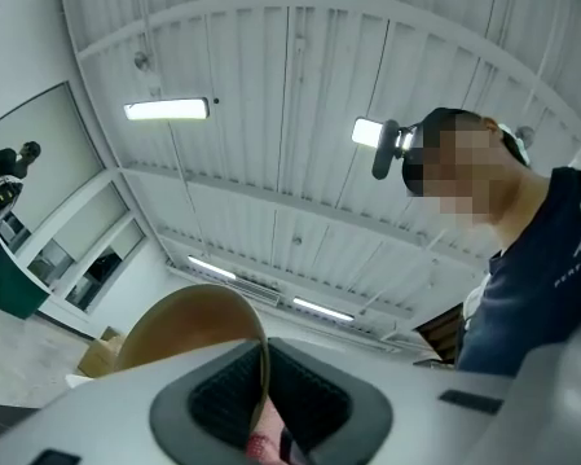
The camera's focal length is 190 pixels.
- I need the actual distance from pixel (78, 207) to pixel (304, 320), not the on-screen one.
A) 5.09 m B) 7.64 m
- A
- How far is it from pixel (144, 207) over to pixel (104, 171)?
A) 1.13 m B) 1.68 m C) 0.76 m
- A
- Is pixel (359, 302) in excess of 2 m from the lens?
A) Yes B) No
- A
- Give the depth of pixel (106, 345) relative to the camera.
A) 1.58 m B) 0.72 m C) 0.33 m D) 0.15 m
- A
